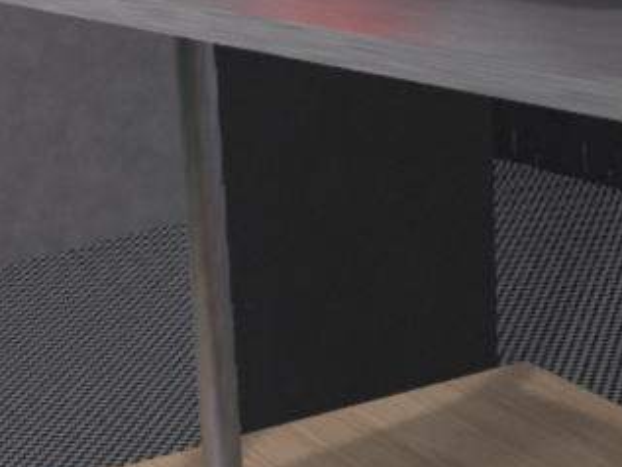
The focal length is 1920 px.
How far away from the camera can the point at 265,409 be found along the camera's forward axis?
105.67 inches

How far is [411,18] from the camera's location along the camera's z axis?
32.2 cm

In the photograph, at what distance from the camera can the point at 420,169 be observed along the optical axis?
2.691 m

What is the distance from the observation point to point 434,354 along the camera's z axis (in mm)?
2778

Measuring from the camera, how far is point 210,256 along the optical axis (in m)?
0.647

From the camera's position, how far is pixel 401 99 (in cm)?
264.7
